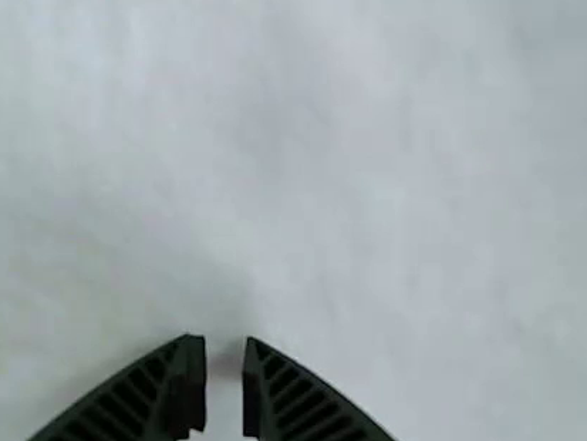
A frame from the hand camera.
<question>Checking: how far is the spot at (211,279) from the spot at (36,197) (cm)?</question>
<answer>3.6 centimetres or so.</answer>
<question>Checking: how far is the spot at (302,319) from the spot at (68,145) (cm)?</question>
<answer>5.5 centimetres or so.</answer>
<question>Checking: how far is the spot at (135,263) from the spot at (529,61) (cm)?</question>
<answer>8.0 centimetres or so.</answer>
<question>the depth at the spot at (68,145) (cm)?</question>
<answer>Roughly 11.7 centimetres.</answer>
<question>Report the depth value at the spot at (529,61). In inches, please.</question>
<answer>About 4.7 inches from the camera.</answer>
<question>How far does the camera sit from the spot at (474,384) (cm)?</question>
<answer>About 12.9 centimetres from the camera.</answer>
